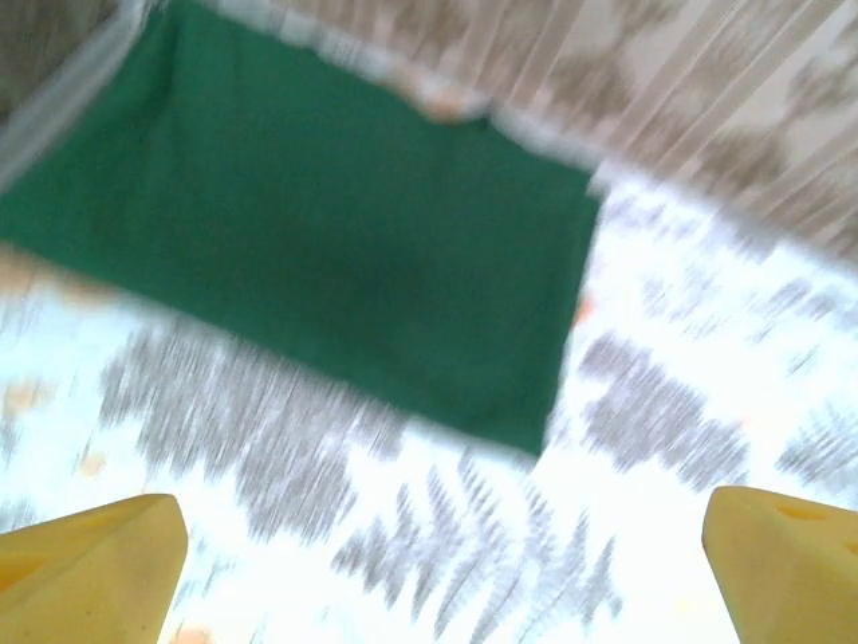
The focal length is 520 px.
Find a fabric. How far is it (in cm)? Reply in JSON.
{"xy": [358, 235], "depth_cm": 30.6}
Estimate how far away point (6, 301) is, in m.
0.263
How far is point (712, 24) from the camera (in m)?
0.349
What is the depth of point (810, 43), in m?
0.342
